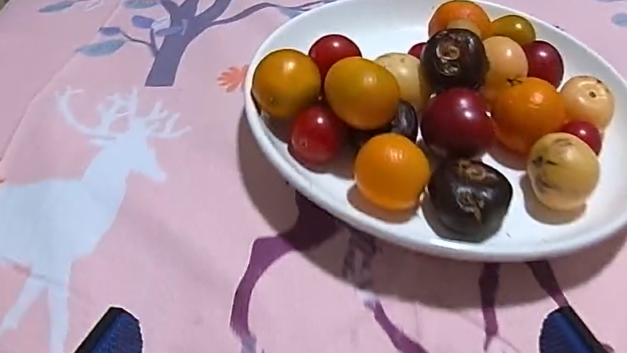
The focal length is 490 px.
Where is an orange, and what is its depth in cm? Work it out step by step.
Location: (393, 171)
Endpoints: (357, 154), (425, 188)
Size in pixels = sqrt((425 - 357)**2 + (188 - 154)**2) = 76 px
Actual size ~ 3.6 cm
Distance from the camera = focal length * actual size / size in pixels = 490 * 3.6 / 76 = 23.2 cm
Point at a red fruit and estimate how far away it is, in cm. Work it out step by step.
Location: (455, 121)
Endpoints: (421, 122), (492, 122)
Size in pixels = 492 - 421 = 71 px
Actual size ~ 3.8 cm
Distance from the camera = focal length * actual size / size in pixels = 490 * 3.8 / 71 = 26.2 cm
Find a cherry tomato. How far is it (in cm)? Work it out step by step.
Location: (317, 135)
Endpoints: (296, 117), (335, 156)
Size in pixels = sqrt((335 - 296)**2 + (156 - 117)**2) = 55 px
Actual size ~ 2.9 cm
Distance from the camera = focal length * actual size / size in pixels = 490 * 2.9 / 55 = 25.8 cm
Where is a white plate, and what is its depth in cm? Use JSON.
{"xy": [384, 23], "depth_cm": 37.0}
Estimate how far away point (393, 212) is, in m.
0.24
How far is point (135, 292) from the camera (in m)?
0.21
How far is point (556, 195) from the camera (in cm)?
23.4
